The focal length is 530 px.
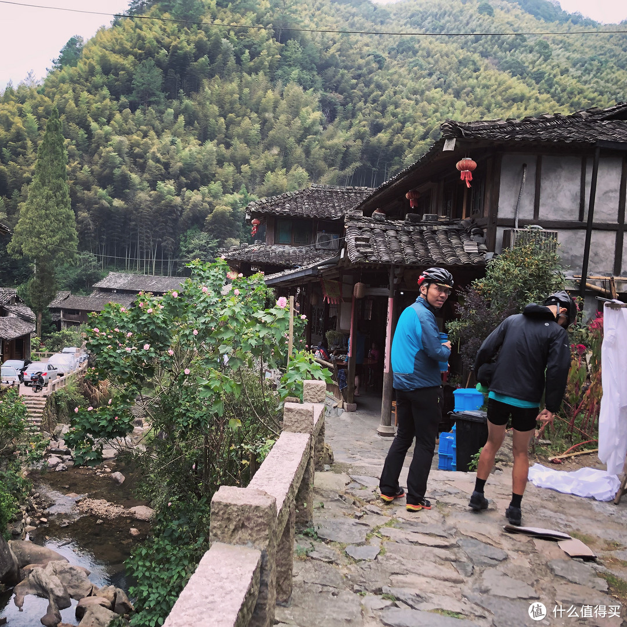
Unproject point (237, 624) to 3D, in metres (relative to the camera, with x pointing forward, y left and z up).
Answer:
(1.75, 0.25, -1.02)

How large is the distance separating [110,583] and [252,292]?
7468mm

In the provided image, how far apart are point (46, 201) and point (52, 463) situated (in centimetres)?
2792

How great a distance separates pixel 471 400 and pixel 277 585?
5.09m

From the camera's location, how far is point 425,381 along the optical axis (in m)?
4.05

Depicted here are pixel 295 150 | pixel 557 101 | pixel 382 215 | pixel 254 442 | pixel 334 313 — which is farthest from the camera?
pixel 295 150

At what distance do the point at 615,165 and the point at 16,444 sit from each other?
15228 mm

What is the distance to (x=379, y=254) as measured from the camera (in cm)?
920

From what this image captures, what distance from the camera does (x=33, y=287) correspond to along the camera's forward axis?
1422 inches

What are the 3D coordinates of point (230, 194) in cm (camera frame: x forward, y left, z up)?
(6644, 1029, 1477)

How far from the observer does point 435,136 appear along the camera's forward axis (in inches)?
2613

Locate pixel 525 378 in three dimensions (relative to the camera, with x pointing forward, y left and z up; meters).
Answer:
(3.85, -1.53, -0.47)

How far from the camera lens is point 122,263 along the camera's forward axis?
6181cm

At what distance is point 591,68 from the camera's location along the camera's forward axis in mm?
71000

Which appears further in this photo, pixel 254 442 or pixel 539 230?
pixel 539 230

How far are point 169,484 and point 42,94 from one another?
78.6 m

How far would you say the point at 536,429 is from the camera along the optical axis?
694 cm

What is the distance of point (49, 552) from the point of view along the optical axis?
1205 centimetres

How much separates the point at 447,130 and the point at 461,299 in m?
2.98

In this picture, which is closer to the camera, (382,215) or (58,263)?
(382,215)

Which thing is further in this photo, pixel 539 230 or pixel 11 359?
pixel 11 359

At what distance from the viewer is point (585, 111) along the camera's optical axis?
35.3 feet

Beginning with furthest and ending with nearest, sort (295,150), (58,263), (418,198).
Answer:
(295,150) > (58,263) > (418,198)
